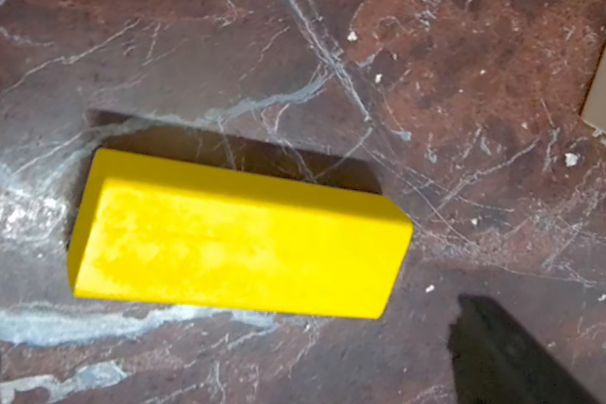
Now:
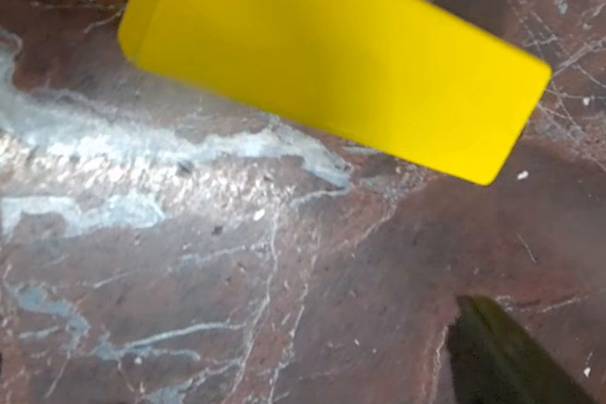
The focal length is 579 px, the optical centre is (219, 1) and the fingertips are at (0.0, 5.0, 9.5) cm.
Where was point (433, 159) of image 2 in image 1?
[329, 308]
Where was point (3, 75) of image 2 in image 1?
out of view
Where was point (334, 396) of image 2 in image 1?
out of view
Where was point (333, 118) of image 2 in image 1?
[242, 296]
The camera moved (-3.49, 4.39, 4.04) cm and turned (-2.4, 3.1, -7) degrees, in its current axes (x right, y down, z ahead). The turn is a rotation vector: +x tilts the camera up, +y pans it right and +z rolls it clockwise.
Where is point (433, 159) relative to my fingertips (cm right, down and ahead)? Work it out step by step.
Same point in image 1: (329, 308)
Lens distortion: small
Without the rotation = (329, 308) rotated by (2.4, -3.1, 7) degrees = (259, 284)
Parallax in x = 259 - 433 = -174 px
Pixels from centre = 259 - 219 = 40 px
Depth = (focal length × move right - pixels from centre × move ahead) / parallax = (579 × (-3.49) - 40 × 4.04) / (-174) = (-2020.71 - 161.6) / (-174) = -2182.31 / (-174) = 12.5 cm
Right of the camera ≈ 4.6 cm
Down from the camera ≈ 3.2 cm
From the fingertips = (right, down, depth) - fingertips = (4.6, 3.2, 12.5) - (0.0, 5.0, 9.5) = (4.6, -1.8, 3.0) cm
Between the fingers? no
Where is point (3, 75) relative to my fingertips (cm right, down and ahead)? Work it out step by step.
Same point in image 1: out of view, so can't triangulate
Depth ≈ 10.3 cm
Right of the camera = (x - centre x) × depth / focal length = (3 - 219) × 10.3 / 579 = -3.8 cm
Down from the camera = (y - centre y) × depth / focal length = (75 - 1) × 10.3 / 579 = 1.3 cm
From the fingertips = (right, down, depth) - fingertips = (-3.8, 1.3, 10.3) - (0.0, 5.0, 9.5) = (-3.8, -3.7, 0.8) cm
Between the fingers? no
